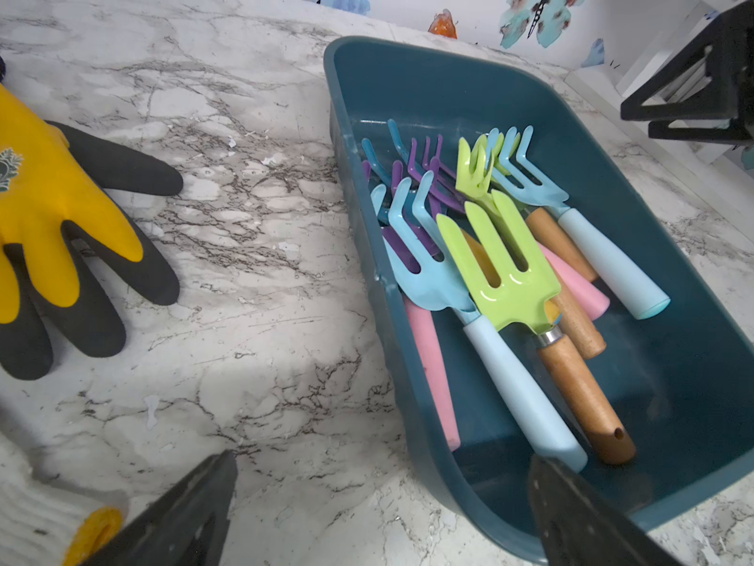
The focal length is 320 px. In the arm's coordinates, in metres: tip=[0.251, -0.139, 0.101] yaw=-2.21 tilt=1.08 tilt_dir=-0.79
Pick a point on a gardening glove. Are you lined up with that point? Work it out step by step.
Gardening glove: pixel (16, 171)
Spot straight below the gripper: (334, 488)
Offset right in the picture: about -0.199 m
Offset up in the picture: about 0.141 m
Picture right, in the arm's axes = (cos(yaw), sin(yaw)) = (cos(-2.21), sin(-2.21)) = (-0.597, -0.803)
Picture up, in the arm's axes = (-sin(yaw), cos(yaw)) = (0.803, -0.597)
Move = offset right * picture right + offset up * picture up = -0.199 * (-0.597, -0.803) + 0.141 * (0.803, -0.597) = (0.232, 0.076) m
New position = tip + move = (0.251, -0.139) + (0.232, 0.076) = (0.483, -0.063) m
Length of the move = sqrt(0.232^2 + 0.076^2) = 0.244 m
Lined up (within 0.02 m)? 0.244 >= 0.02, so no
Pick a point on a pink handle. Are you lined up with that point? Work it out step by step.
Pink handle: pixel (418, 315)
Spot straight below the gripper: (334, 488)
Offset right in the picture: about 0.043 m
Offset up in the picture: about 0.091 m
Picture right, in the arm's axes = (cos(yaw), sin(yaw)) = (cos(-2.21), sin(-2.21)) = (-0.597, -0.803)
Picture up, in the arm's axes = (-sin(yaw), cos(yaw)) = (0.803, -0.597)
Move = offset right * picture right + offset up * picture up = 0.043 * (-0.597, -0.803) + 0.091 * (0.803, -0.597) = (0.047, -0.089) m
New position = tip + move = (0.251, -0.139) + (0.047, -0.089) = (0.298, -0.228) m
Length of the move = sqrt(0.047^2 + (-0.089)^2) = 0.101 m
Lined up (within 0.02 m)? 0.101 >= 0.02, so no
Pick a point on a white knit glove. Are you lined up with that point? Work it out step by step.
White knit glove: pixel (38, 525)
Spot straight below the gripper: (334, 488)
Offset right in the picture: about -0.120 m
Offset up in the picture: about -0.014 m
Picture right, in the arm's axes = (cos(yaw), sin(yaw)) = (cos(-2.21), sin(-2.21)) = (-0.597, -0.803)
Picture up, in the arm's axes = (-sin(yaw), cos(yaw)) = (0.803, -0.597)
Move = offset right * picture right + offset up * picture up = -0.120 * (-0.597, -0.803) + (-0.014) * (0.803, -0.597) = (0.060, 0.105) m
New position = tip + move = (0.251, -0.139) + (0.060, 0.105) = (0.311, -0.034) m
Length of the move = sqrt(0.060^2 + 0.105^2) = 0.121 m
Lined up (within 0.02 m)? 0.121 >= 0.02, so no
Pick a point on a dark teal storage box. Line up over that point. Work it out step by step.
Dark teal storage box: pixel (685, 380)
Spot straight below the gripper: (334, 488)
Offset right in the picture: about 0.253 m
Offset up in the picture: about 0.067 m
Picture right, in the arm's axes = (cos(yaw), sin(yaw)) = (cos(-2.21), sin(-2.21)) = (-0.597, -0.803)
Picture up, in the arm's axes = (-sin(yaw), cos(yaw)) = (0.803, -0.597)
Move = offset right * picture right + offset up * picture up = 0.253 * (-0.597, -0.803) + 0.067 * (0.803, -0.597) = (-0.097, -0.243) m
New position = tip + move = (0.251, -0.139) + (-0.097, -0.243) = (0.154, -0.382) m
Length of the move = sqrt((-0.097)^2 + (-0.243)^2) = 0.262 m
Lined up before moving (within 0.02 m)? 0.262 >= 0.02, so no
